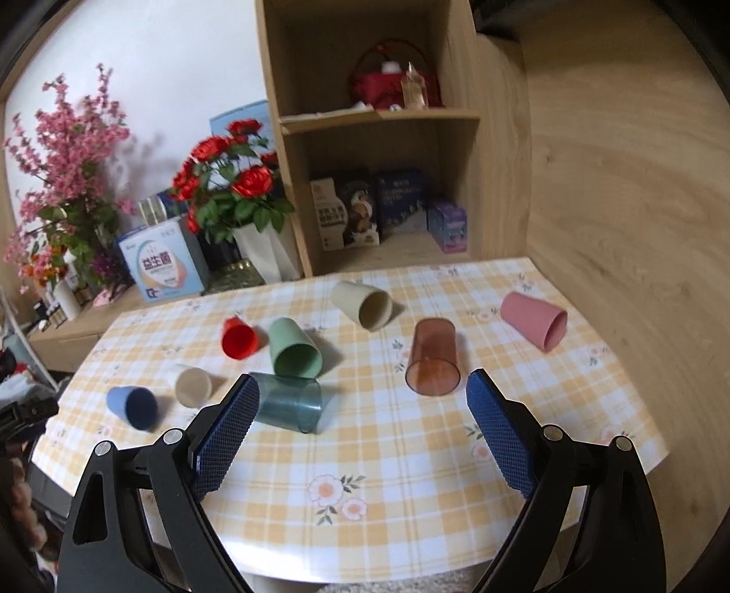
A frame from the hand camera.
the brown cup at 433,356_width (centimetres) = 6.0
the teal cup at 287,402 → the checked tablecloth at 393,451 length (centimetres) = 13.4
viewer distance to the blue-and-white box at 162,261 (centimetres) = 69.7
the brown cup at 433,356 span (centimetres) = 10.8
the brown cup at 433,356 distance from the blue-and-white box at 162,261 (centimetres) = 80.6
